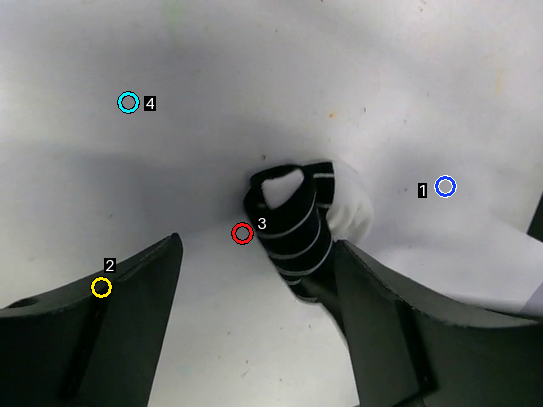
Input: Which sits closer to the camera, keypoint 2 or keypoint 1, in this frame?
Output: Keypoint 2 is closest.
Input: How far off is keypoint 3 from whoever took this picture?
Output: The camera is 7.3 inches from keypoint 3.
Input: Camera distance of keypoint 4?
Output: It's about 5.0 inches away.
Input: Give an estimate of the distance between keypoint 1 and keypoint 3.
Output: Approximately 6.7 inches.
